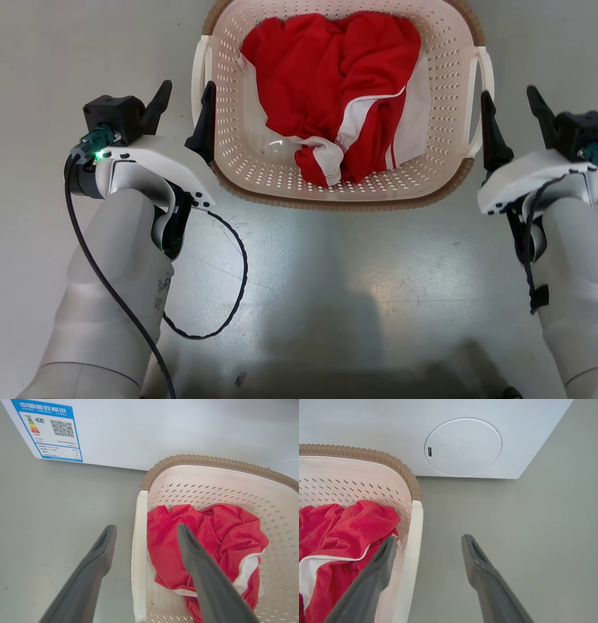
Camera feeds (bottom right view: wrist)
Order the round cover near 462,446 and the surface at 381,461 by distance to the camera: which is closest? Looks like the surface at 381,461.
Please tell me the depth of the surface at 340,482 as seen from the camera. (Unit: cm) It's about 19.5 cm away.
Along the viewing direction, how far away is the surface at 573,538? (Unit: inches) Depth: 10.7 in.
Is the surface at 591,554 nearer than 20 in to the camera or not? Yes.
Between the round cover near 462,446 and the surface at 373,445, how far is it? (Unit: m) Just about 0.129 m.
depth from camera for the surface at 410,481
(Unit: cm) Estimated at 14.9 cm.
